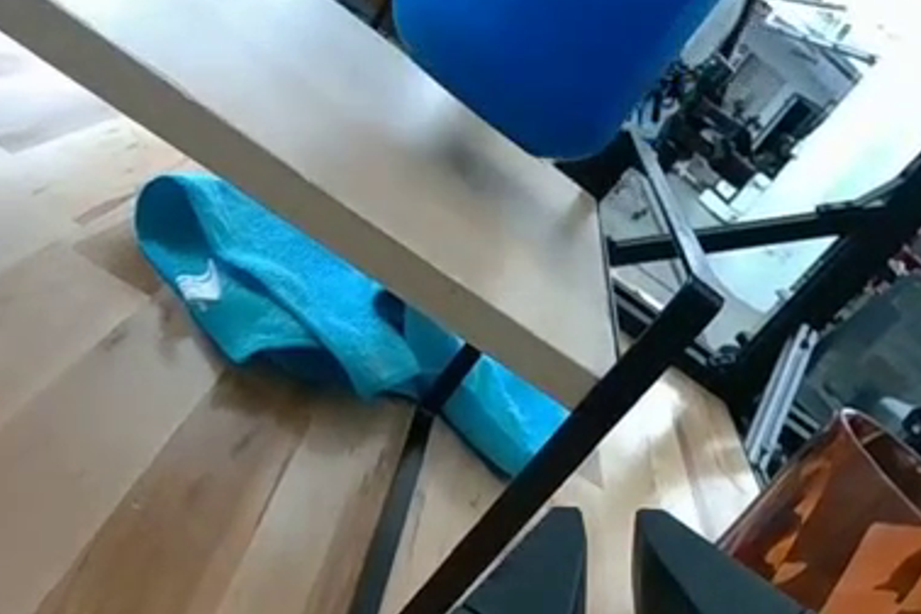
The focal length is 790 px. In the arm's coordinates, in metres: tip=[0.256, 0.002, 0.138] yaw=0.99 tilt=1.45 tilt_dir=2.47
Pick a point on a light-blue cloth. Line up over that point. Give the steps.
Light-blue cloth: at (291, 310)
Where the gripper would land: below the image
Offset right in the image ≈ -0.067 m
Offset up in the image ≈ 0.256 m
Image right, in the arm's axes = (cos(yaw), sin(yaw)) = (cos(0.99), sin(0.99)) = (0.549, 0.836)
Image up, in the arm's axes = (-sin(yaw), cos(yaw)) = (-0.836, 0.549)
Move = offset right × image right + offset up × image up = -0.067 × (0.549, 0.836) + 0.256 × (-0.836, 0.549) = (-0.251, 0.085) m
Target = tip + move = (0.256, 0.002) + (-0.251, 0.085) = (0.005, 0.087) m
Distance to move = √((-0.251)² + 0.085²) = 0.265 m
Lined up before moving (within 0.02 m)? 0.265 ≥ 0.02, so no
